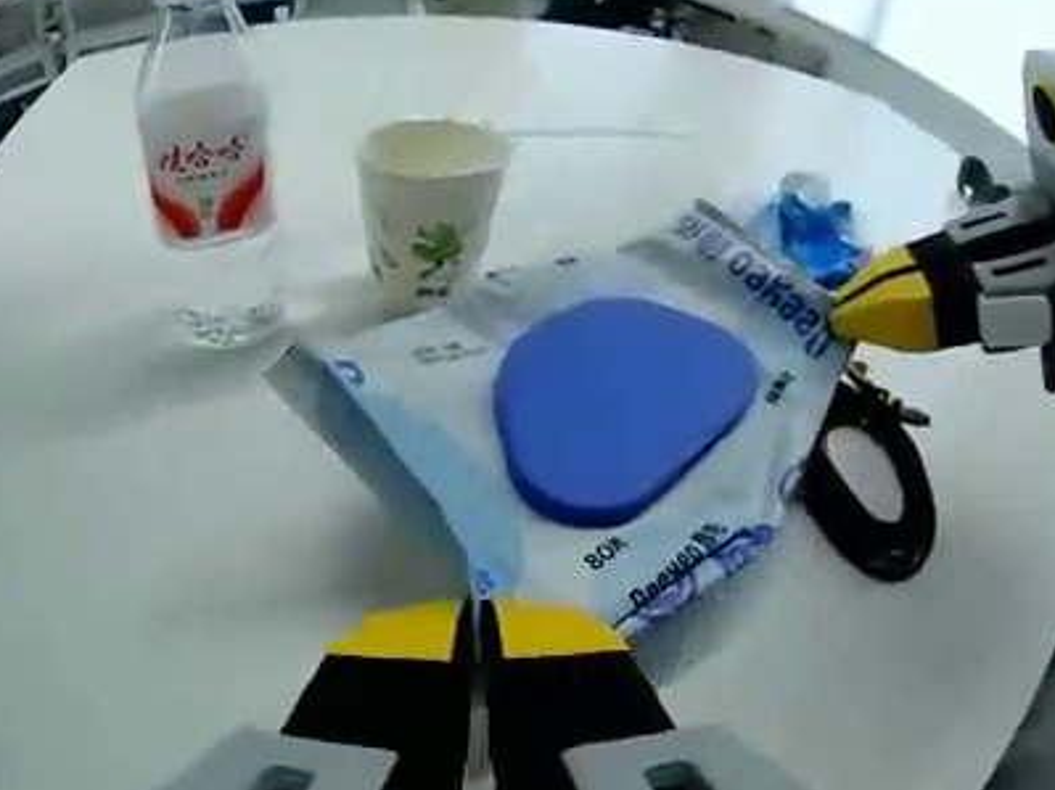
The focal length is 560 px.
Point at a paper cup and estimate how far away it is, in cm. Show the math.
Pixel: (434, 212)
Edges: (363, 214), (493, 214)
Apparent size = 493 - 363 = 130 px
Real size ≈ 5.8 cm
Depth = focal length · real size / apparent size = 560 · 5.8 / 130 = 25.0 cm
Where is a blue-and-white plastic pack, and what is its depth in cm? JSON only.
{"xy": [577, 426], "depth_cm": 16.6}
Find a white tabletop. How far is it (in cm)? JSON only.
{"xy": [62, 505], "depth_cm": 17.9}
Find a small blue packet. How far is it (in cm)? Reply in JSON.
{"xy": [805, 217], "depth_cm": 36.5}
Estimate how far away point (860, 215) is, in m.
0.49
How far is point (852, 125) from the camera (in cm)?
87.3
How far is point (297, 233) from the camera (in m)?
0.33
